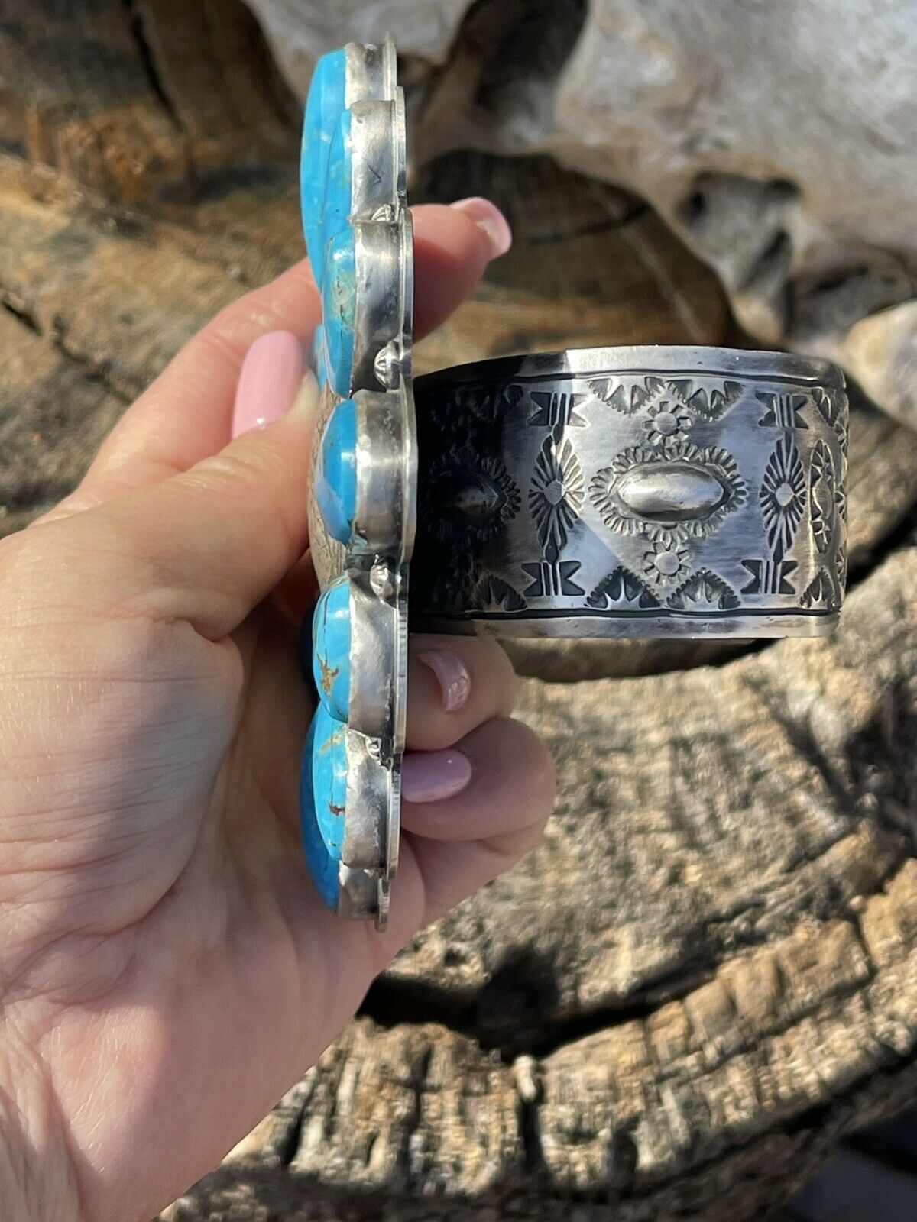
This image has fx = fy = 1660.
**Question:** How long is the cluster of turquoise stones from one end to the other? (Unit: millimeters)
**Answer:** The longest measurement of the cluster of turquoise stones is around 100mm.

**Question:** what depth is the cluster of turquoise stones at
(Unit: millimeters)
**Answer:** The camera is separated from the cluster of turquoise stones by 183mm.

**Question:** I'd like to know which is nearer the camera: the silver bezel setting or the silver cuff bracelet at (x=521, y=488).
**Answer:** Measured from the camera, the closer of the silver bezel setting and the silver cuff bracelet at (x=521, y=488) is the silver bezel setting.

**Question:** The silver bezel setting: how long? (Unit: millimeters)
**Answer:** The span of the silver bezel setting along its longest direction is 99mm.

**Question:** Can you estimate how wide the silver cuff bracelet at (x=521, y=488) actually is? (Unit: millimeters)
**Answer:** Measured across, the silver cuff bracelet at (x=521, y=488) comes to 69mm.

